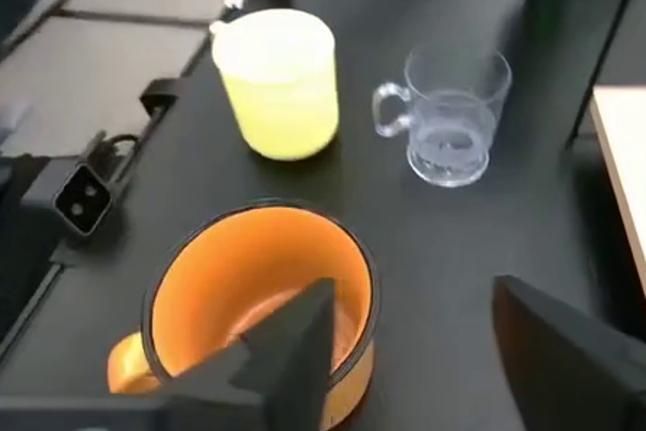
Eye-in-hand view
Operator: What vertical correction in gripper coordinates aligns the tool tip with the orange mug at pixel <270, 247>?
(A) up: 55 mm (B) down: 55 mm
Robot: (B)
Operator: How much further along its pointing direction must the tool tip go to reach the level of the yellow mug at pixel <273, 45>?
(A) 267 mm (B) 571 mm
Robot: (A)
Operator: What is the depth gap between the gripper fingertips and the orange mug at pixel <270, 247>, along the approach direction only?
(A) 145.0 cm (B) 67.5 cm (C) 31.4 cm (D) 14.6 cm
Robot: (D)
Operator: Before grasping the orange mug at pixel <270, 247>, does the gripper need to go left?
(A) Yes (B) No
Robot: (A)
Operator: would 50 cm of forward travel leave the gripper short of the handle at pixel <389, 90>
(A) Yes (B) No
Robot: (B)
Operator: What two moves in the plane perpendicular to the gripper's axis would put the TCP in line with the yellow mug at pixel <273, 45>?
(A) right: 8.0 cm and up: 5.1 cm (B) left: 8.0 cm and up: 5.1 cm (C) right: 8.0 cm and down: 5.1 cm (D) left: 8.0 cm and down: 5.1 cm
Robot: (B)
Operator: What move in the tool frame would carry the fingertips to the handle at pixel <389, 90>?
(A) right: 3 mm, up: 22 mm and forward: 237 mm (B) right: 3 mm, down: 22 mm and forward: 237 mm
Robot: (A)
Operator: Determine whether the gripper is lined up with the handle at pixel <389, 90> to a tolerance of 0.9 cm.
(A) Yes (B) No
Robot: (B)
